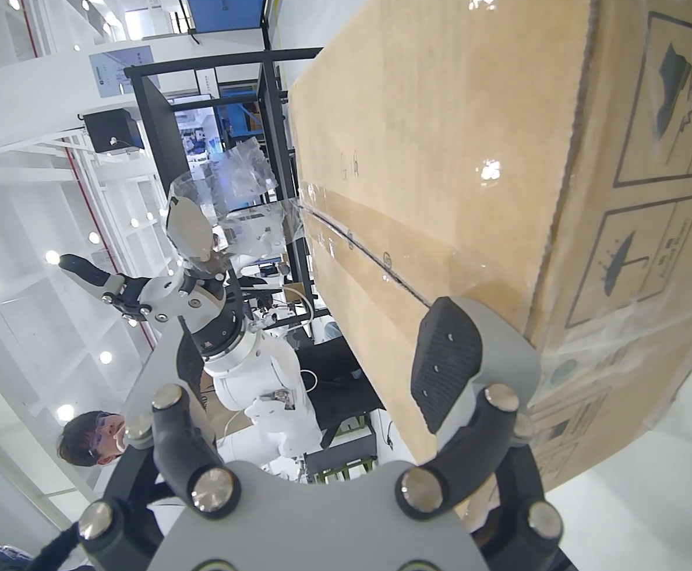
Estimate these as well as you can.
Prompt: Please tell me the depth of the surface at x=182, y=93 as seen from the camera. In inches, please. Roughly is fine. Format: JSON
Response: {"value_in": 124}

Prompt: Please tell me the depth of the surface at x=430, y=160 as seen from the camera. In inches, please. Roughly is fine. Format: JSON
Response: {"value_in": 4}

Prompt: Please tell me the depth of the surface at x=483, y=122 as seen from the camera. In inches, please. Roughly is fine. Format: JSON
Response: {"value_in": 3}

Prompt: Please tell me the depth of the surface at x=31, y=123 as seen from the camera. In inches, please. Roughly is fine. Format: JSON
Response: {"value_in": 99}

